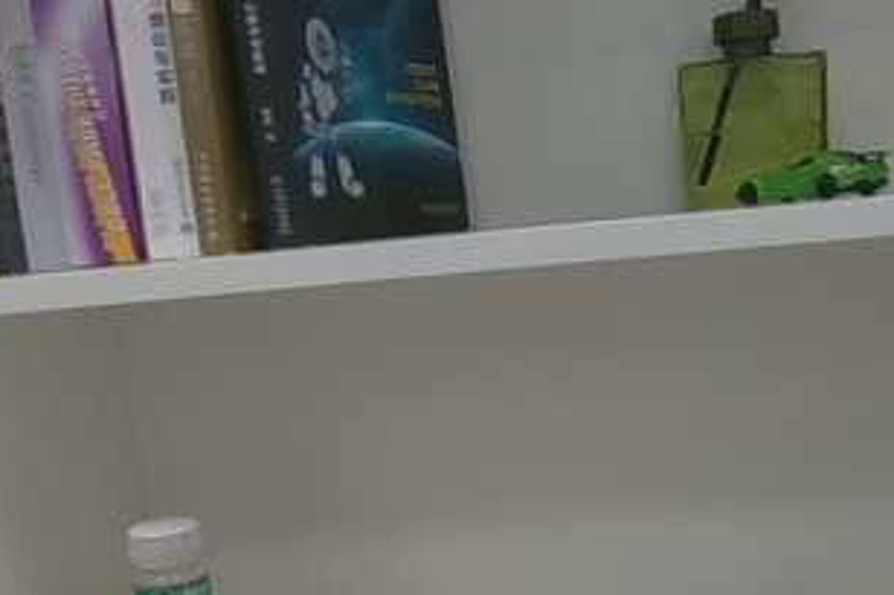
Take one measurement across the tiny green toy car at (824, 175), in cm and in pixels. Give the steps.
Actual size ≈ 7.7 cm
Edge pixels: (740, 183), (890, 169)
Size in pixels = sqrt((890 - 740)^2 + (183 - 169)^2) = 151 px
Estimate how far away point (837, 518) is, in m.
0.788
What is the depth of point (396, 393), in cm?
80.3
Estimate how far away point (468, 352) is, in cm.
79.2
